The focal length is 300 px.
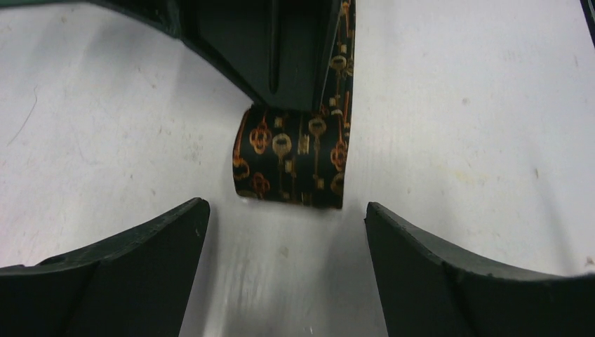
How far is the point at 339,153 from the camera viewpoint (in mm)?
138

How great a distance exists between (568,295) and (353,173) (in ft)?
0.427

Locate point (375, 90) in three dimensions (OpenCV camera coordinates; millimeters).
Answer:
(50, -51, 192)

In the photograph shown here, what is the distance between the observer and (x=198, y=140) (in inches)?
6.92

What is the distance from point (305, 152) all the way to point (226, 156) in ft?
0.180

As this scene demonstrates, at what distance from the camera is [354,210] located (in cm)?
16.2

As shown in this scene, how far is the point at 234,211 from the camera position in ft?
0.525

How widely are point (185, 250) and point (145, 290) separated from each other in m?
0.031

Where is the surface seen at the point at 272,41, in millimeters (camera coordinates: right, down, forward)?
(-9, -52, 120)

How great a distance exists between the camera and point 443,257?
79mm

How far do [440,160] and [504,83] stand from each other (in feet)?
0.253

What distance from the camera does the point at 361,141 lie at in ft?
0.583

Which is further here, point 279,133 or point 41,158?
point 41,158

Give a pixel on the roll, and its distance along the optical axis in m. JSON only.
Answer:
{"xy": [292, 161], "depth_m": 0.140}

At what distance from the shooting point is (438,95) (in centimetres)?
19.1

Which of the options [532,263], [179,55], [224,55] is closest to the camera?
[224,55]

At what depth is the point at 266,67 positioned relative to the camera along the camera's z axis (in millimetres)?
132

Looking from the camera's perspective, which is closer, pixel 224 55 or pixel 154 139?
pixel 224 55
